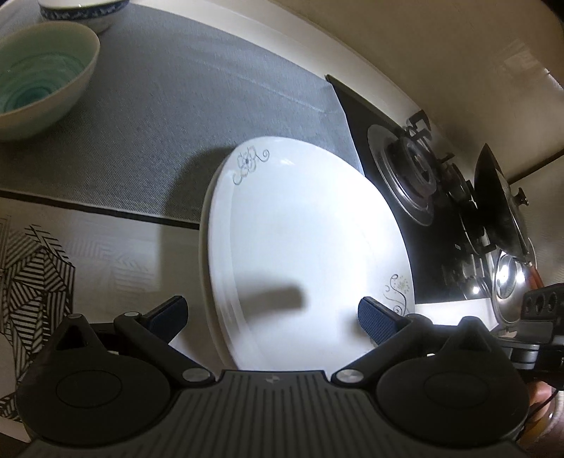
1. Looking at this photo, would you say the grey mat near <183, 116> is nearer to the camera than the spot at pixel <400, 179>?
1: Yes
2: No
1
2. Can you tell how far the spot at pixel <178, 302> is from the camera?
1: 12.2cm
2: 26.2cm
1
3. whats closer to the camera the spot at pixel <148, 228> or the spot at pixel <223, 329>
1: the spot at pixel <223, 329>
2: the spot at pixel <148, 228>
1
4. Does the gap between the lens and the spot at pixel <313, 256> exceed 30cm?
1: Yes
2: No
2
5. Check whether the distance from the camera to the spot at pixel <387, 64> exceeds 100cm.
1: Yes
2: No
2
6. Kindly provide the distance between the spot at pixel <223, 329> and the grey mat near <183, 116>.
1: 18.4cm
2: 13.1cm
1
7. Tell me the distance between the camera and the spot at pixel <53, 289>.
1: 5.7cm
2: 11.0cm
2
